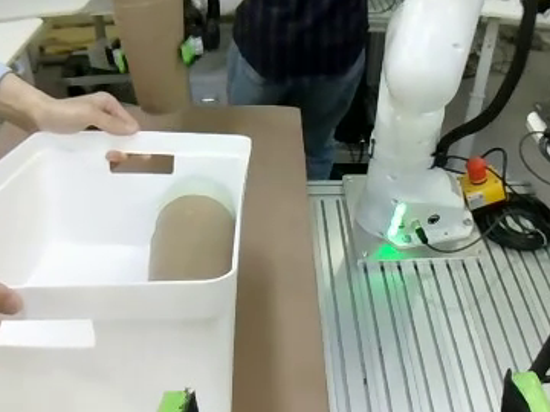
**how far is the ribbed metal base plate located at x=446, y=342 from the spot at pixel x=295, y=49 in real life
Report lengths in inches. Roughly is fine.**
Just about 26 inches.

**In terms of depth, which comes first from the camera: the ribbed metal base plate located at x=446, y=342 or the spot at pixel x=35, y=121?**
The spot at pixel x=35, y=121 is the nearer one.

**Could you estimate how far the spot at pixel x=298, y=118 is from the camera in inches? Roughly is fine.**
Depth: 41 inches.

**how far is the spot at pixel x=419, y=385 from the spot at pixel x=318, y=336 in real life
Report lengths in inches. Roughly is fine.**
Around 8 inches.

**Could you estimate how far the spot at pixel x=295, y=49 is from the camera in inches? Roughly is fine.**
Roughly 44 inches from the viewpoint.

**please estimate depth for the spot at pixel x=419, y=385
Report lengths in inches. Roughly is fine.**
About 30 inches from the camera.

**Could you tell me how far apart the spot at pixel x=298, y=118 and the spot at pixel x=338, y=385 really are in inches? Roughly is fine.**
20 inches or so.

**How far is the spot at pixel x=414, y=397 from the spot at pixel x=35, y=121 in inches? Roughly is fine.**
Roughly 24 inches in a straight line.

